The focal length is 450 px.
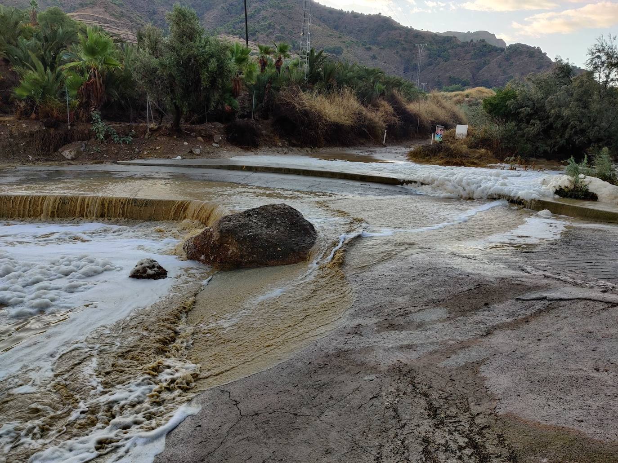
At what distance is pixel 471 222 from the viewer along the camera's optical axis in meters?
7.21

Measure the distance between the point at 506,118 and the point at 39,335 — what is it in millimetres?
19275

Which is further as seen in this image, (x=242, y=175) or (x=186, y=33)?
(x=186, y=33)

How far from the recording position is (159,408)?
271cm

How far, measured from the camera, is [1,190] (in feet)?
28.3

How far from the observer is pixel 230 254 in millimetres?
5398

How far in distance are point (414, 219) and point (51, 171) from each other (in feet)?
30.9

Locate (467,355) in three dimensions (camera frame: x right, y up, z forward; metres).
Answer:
(1.00, -0.79, 2.87)

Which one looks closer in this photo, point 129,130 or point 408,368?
point 408,368

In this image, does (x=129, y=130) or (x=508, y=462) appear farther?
(x=129, y=130)

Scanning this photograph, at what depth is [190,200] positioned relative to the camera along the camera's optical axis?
7.86 metres

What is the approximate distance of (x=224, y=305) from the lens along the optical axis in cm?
422

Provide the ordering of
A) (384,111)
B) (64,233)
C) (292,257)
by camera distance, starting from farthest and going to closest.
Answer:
(384,111)
(64,233)
(292,257)

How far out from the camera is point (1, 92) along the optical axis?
17.5m

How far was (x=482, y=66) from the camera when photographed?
79562 mm

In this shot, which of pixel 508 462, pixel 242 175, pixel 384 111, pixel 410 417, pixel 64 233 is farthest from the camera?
pixel 384 111

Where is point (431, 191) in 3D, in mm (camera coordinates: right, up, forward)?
(2786, 900, 10258)

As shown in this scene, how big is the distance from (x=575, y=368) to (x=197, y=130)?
1590cm

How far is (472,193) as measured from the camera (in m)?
9.70

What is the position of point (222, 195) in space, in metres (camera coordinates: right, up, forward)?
(-1.65, 0.70, 8.62)

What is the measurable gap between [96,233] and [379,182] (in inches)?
261

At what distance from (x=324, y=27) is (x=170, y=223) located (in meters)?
80.1

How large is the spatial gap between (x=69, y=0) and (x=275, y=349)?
66.6m
